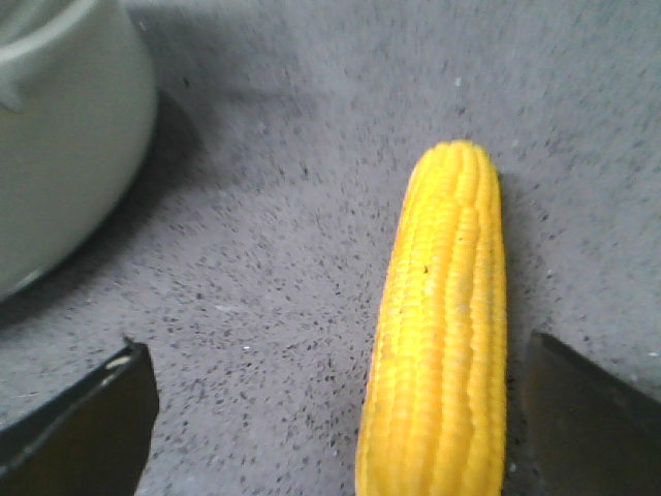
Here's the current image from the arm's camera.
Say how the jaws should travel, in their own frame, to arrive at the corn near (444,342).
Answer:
right: 1.5 inches, down: 1.0 inches, forward: 2.1 inches
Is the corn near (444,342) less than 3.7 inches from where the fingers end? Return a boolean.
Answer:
true
